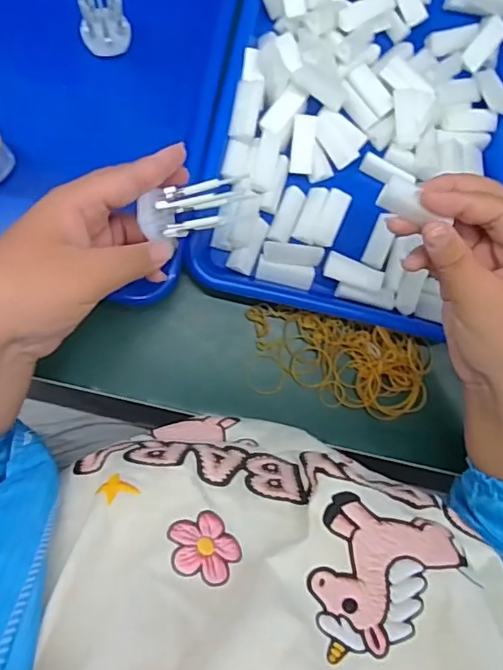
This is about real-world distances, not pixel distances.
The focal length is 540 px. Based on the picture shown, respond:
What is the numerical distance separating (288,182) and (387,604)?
0.32 meters

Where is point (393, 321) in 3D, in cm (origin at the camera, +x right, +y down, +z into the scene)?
(11.6, -1.2, 44.3)

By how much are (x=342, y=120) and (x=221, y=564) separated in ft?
1.15

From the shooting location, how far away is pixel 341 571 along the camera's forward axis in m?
0.26

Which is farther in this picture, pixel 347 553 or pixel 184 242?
pixel 184 242

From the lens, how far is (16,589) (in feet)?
0.69

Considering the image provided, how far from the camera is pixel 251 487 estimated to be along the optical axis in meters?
0.30

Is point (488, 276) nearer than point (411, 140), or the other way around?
point (488, 276)

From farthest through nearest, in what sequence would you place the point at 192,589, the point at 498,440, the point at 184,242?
the point at 184,242 → the point at 498,440 → the point at 192,589

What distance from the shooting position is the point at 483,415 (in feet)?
1.19

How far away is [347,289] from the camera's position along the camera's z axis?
43.8 cm

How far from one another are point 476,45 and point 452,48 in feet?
0.07

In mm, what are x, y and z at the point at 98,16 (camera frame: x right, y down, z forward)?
(-119, -248, 414)

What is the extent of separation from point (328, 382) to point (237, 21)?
0.992ft

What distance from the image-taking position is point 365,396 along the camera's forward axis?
1.453 ft

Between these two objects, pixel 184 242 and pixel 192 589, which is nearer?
pixel 192 589

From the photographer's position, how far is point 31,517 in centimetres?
25.3

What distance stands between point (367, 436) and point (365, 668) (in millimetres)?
234

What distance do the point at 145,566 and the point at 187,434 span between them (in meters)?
0.15

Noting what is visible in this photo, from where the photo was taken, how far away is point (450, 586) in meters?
0.23

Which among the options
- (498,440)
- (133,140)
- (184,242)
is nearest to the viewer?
(498,440)

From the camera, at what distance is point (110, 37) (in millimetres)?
428

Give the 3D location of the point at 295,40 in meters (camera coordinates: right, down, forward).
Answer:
(0.036, -0.243, 0.440)
